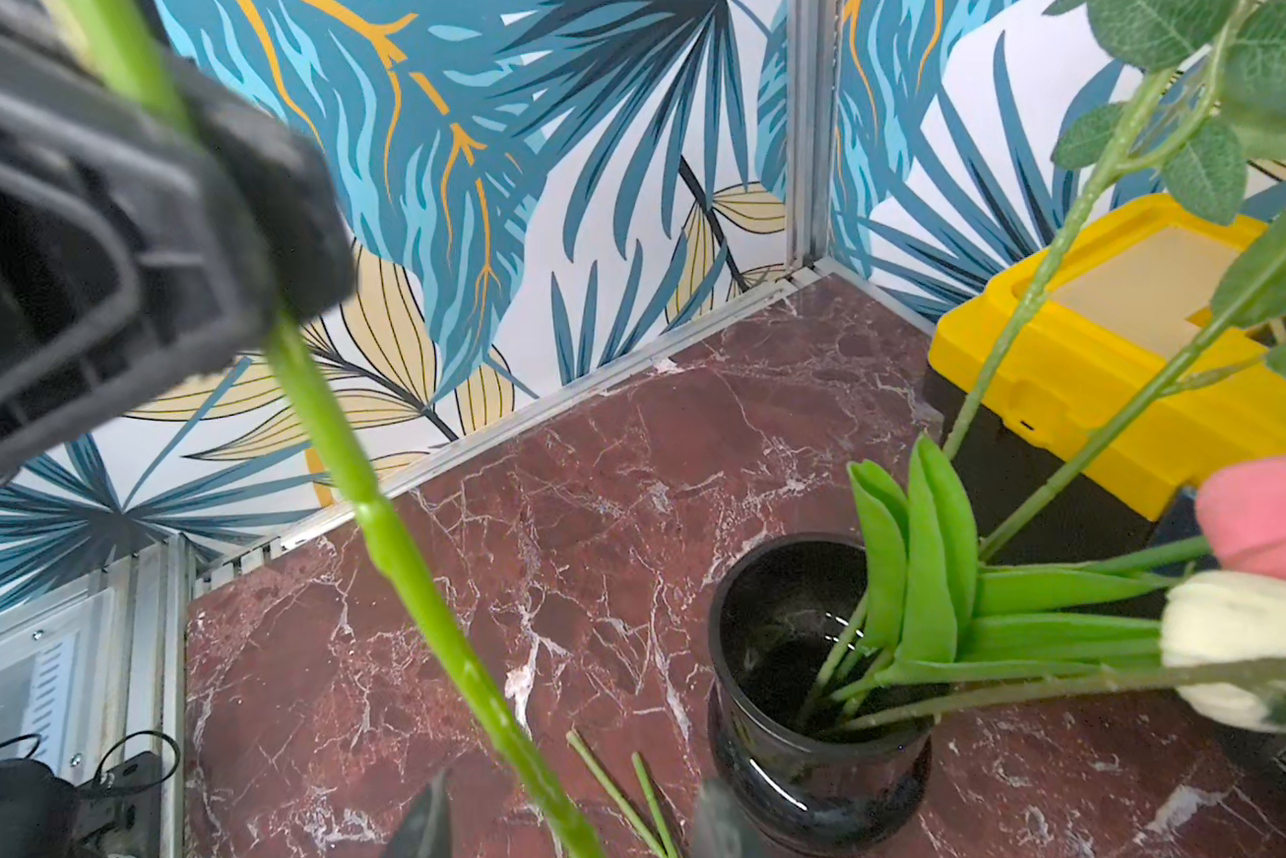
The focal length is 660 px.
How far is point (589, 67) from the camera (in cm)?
56.7
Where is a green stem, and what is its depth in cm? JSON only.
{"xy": [1249, 673], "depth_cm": 14.0}
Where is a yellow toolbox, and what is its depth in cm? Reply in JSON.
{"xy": [1125, 311], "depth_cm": 34.7}
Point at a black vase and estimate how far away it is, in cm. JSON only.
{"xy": [829, 796], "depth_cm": 28.0}
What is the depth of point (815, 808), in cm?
30.1
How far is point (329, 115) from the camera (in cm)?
50.5
